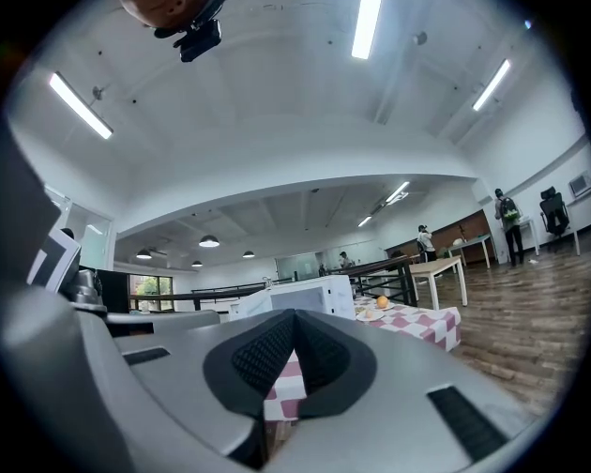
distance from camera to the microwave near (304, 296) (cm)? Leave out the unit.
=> 74.4
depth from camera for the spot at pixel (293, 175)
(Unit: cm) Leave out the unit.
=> 174.3
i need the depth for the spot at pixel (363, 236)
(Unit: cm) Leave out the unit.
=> 508.6
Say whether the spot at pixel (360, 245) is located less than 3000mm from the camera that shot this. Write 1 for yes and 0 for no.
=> 0
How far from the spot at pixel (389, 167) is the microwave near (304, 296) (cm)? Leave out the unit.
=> 219.9
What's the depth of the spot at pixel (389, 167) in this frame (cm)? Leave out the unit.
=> 178.1
